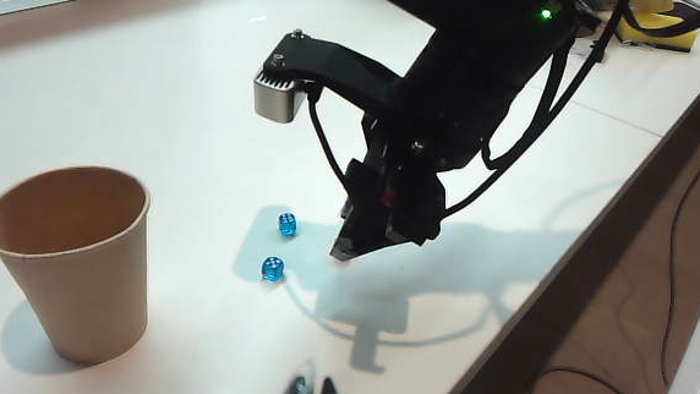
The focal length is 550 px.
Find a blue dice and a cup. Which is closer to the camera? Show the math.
Blue dice: at (272, 267), depth ≈ 37.7 cm
Cup: at (65, 230), depth ≈ 31.6 cm
Depths: 31.6 < 37.7
Closer: cup
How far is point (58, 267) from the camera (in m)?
0.258
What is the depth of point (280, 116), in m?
0.313
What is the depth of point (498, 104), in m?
0.285
